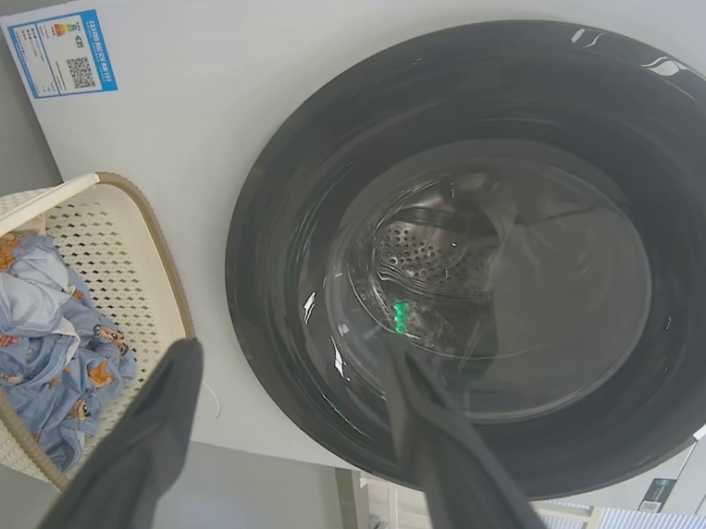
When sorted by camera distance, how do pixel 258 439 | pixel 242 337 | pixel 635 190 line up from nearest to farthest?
pixel 635 190
pixel 242 337
pixel 258 439

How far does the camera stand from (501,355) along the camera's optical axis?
0.514 m

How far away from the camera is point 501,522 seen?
65 mm

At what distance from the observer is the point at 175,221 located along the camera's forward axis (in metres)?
0.460

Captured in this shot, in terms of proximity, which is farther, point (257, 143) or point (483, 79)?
point (257, 143)

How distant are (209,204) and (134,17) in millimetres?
172

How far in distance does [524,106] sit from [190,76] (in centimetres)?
26.7

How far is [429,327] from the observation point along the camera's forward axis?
1.744 feet

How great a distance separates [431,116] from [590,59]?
0.105 metres

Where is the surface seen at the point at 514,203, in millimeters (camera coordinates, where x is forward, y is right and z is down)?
(435, 145, -54)

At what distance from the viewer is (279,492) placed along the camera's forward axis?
121.8cm

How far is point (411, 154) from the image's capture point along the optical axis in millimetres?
383

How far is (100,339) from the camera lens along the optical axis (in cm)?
47.7

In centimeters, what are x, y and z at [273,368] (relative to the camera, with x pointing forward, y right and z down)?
(48.3, -8.5, 11.2)

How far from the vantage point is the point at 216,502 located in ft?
2.844

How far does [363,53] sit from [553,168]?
0.176 meters

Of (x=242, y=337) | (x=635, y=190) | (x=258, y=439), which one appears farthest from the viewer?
(x=258, y=439)

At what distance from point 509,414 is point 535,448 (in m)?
0.039

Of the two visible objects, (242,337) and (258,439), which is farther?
(258,439)

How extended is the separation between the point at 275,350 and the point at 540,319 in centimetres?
27.2

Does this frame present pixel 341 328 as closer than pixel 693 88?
No

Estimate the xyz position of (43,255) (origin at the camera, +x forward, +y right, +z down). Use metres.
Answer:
(0.391, -0.285, -0.008)

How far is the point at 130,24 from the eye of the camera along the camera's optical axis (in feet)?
1.193
